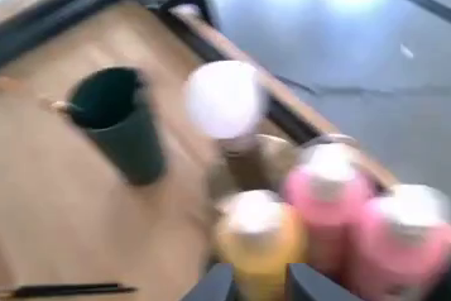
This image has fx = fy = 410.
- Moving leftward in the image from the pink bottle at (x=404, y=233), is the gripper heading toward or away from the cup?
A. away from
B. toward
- B. toward
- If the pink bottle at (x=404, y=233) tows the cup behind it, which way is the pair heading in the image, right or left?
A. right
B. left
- A. right
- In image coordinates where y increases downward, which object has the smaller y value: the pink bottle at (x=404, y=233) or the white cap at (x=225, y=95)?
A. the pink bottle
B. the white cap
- B. the white cap
